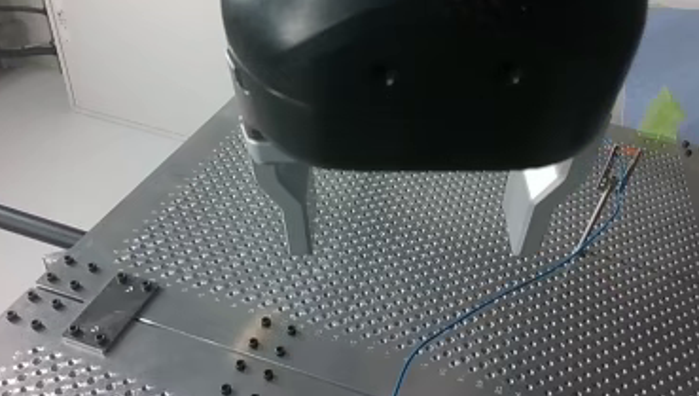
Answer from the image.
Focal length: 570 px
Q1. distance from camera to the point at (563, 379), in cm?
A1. Maybe 60.4 cm.

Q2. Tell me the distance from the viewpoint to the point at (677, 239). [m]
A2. Roughly 0.814 m from the viewpoint.

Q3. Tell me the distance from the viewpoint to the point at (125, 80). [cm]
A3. 198.8 cm or so.

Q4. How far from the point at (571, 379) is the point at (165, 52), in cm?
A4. About 164.8 cm.

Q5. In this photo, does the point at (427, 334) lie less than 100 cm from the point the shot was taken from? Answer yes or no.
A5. yes

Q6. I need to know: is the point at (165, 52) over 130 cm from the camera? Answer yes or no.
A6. yes

